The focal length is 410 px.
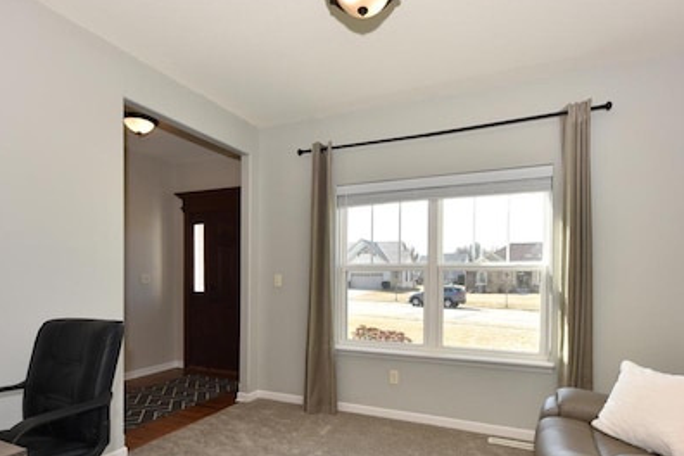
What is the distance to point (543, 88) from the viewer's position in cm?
315

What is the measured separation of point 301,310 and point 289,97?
1898 mm

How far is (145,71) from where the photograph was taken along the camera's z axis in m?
3.12

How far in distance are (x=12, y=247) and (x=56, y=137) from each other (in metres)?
0.69

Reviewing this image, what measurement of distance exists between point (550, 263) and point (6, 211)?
11.3ft

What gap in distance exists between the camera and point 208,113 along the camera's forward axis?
12.0 ft

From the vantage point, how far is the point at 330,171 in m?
3.78

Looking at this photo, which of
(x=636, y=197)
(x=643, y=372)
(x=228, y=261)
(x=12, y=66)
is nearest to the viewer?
(x=643, y=372)

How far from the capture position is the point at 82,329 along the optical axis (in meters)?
1.95

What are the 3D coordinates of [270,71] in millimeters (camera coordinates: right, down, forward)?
(-521, -1123, 3218)

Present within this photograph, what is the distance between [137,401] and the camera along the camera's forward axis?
3.90m

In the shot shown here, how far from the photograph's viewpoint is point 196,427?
3.18m

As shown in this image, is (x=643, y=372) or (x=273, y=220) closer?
(x=643, y=372)

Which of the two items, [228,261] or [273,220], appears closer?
[273,220]

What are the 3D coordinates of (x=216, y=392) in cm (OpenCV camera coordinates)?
(-134, 180, 426)

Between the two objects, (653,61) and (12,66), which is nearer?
(12,66)

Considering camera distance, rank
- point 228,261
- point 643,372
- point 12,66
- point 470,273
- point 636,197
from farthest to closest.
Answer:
point 228,261
point 470,273
point 636,197
point 12,66
point 643,372

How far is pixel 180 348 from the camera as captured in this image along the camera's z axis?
17.7 ft

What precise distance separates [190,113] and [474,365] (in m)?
3.03

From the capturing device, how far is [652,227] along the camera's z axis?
273 centimetres

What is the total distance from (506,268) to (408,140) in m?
1.35

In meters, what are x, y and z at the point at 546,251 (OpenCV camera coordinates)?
(1.56, 0.20, 3.05)

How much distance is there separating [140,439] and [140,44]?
2.79 meters
